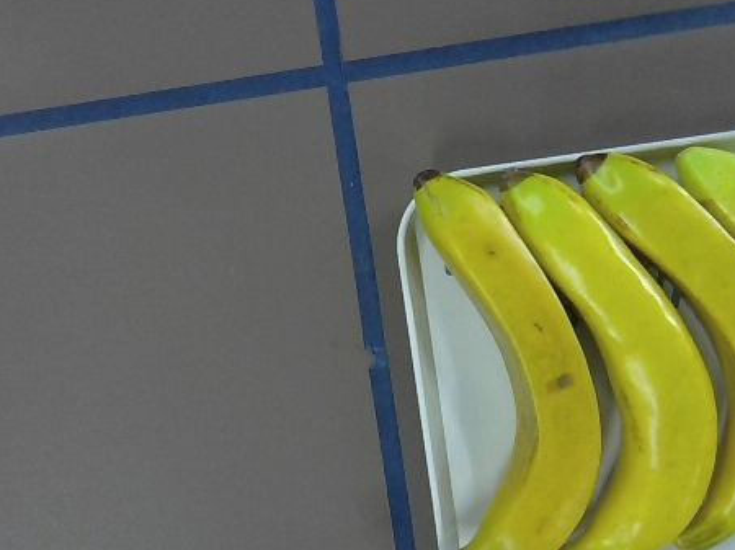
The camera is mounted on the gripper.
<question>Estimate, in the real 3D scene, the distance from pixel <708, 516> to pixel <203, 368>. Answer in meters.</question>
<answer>0.248</answer>
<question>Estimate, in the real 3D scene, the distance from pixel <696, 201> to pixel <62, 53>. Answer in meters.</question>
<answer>0.298</answer>
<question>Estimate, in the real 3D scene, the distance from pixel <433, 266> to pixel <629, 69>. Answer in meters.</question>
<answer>0.129</answer>
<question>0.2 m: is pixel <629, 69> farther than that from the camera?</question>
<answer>yes</answer>
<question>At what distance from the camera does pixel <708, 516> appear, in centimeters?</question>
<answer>36.4</answer>
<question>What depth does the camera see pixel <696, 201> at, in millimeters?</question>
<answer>352</answer>
